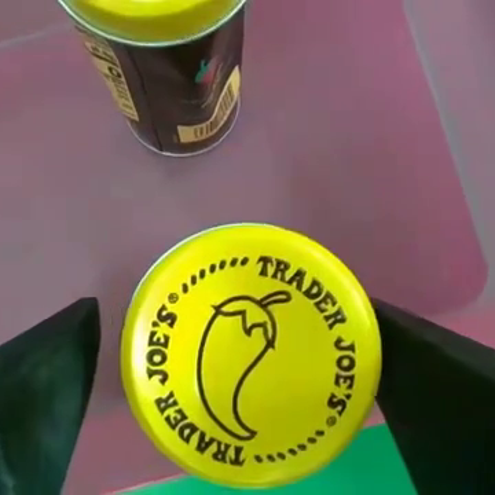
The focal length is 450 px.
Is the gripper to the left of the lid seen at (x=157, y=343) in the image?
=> No
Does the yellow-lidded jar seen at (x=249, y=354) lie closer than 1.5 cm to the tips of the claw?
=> No
